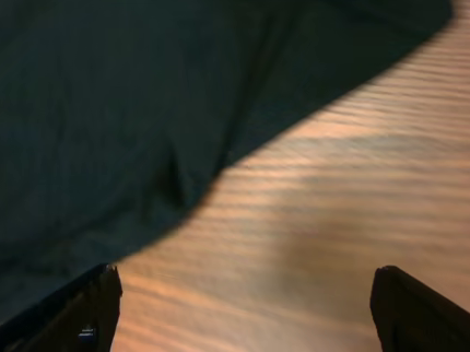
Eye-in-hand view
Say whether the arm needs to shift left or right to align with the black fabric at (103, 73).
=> Left.
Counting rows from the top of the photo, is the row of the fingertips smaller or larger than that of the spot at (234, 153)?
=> Larger.
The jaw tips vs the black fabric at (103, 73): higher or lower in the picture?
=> Lower.
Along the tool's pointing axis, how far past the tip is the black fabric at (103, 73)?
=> About 20.0 cm.
